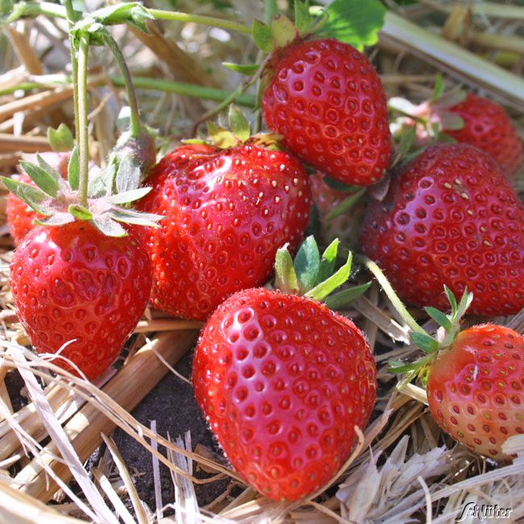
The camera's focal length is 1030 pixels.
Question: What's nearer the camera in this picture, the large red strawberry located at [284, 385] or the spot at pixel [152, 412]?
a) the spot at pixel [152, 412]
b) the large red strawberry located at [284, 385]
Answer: b

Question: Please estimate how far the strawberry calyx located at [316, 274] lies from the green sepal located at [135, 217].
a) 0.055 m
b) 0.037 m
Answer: b

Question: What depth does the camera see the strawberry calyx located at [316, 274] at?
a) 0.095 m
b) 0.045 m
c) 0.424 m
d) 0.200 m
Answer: d

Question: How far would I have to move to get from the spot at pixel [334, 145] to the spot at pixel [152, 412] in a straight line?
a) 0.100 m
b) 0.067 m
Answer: b

